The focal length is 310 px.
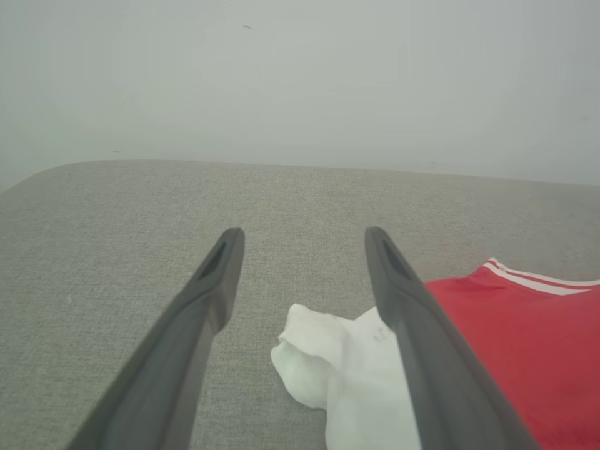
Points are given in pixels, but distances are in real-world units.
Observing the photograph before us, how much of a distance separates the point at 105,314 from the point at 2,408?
7.1 cm

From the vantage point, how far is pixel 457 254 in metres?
0.28

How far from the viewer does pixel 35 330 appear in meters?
0.21

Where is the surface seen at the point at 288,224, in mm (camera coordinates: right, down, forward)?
(-12, -1, 310)

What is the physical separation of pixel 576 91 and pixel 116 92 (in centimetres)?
83.8

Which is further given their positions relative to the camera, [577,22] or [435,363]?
[577,22]

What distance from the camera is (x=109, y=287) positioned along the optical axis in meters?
0.24

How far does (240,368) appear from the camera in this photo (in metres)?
0.19

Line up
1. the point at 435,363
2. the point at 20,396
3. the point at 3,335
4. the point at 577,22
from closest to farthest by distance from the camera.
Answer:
the point at 435,363, the point at 20,396, the point at 3,335, the point at 577,22

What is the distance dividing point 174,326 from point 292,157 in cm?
55.5

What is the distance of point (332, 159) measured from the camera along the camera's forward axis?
1.977ft

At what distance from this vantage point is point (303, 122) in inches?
22.07

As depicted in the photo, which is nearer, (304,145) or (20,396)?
(20,396)

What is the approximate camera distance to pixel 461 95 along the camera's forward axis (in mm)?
526

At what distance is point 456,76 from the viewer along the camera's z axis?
50.7 cm

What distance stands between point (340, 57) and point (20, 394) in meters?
0.55

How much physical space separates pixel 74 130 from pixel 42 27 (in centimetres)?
17.3

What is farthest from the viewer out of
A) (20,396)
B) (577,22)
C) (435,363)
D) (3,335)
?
(577,22)

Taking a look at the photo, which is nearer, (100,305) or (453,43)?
(100,305)

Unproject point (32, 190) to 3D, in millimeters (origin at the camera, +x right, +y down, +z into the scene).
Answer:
(-320, -41, 365)

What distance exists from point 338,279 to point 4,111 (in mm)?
703

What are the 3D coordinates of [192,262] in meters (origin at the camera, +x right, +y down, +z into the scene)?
(-0.090, 0.032, 0.262)

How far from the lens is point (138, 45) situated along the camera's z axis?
0.49 m
